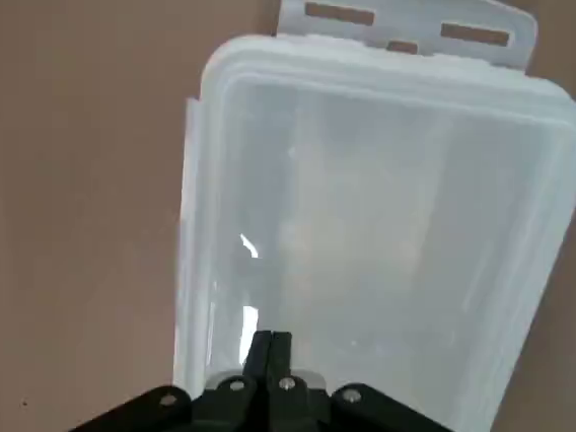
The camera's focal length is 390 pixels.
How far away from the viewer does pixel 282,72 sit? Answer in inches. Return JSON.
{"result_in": 5.7}
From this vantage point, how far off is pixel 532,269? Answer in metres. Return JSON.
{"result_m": 0.175}
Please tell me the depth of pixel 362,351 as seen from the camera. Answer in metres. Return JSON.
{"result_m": 0.306}
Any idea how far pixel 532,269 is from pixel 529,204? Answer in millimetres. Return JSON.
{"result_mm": 32}
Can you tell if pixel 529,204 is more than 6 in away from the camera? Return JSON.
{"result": true}
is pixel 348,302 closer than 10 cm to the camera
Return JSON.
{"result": false}
